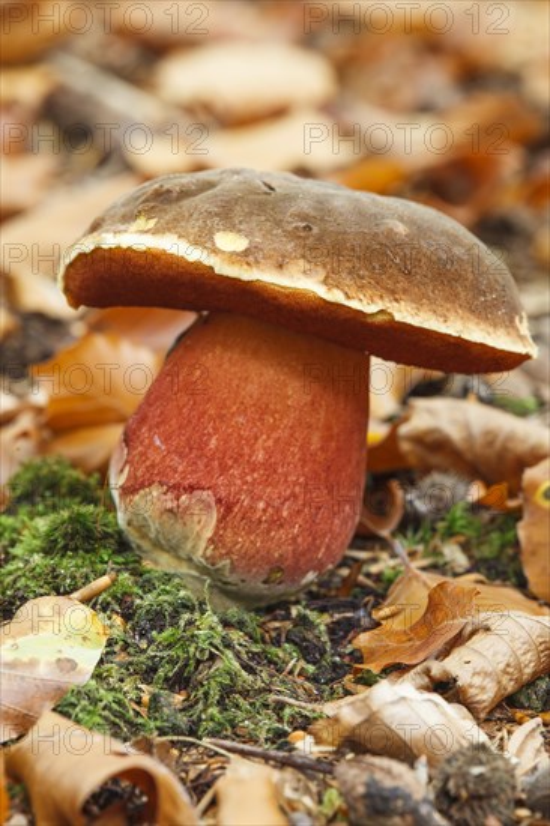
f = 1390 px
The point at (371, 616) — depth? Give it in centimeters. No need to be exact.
roughly 35 cm
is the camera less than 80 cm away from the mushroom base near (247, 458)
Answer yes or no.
yes
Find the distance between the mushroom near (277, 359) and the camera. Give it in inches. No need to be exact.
roughly 13 in
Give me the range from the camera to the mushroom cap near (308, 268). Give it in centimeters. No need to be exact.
roughly 30 cm
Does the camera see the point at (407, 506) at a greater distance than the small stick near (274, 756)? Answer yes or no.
yes
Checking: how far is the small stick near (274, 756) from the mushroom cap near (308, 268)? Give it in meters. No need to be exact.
roughly 0.10 m
